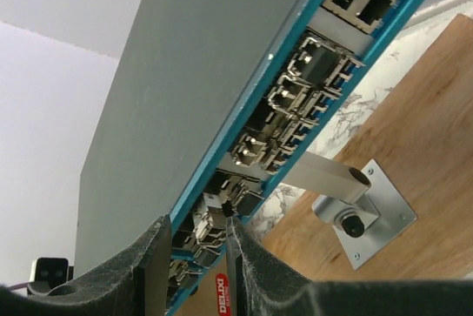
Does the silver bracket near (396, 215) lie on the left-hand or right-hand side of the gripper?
Right.
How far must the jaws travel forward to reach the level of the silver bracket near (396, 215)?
12.9 cm.
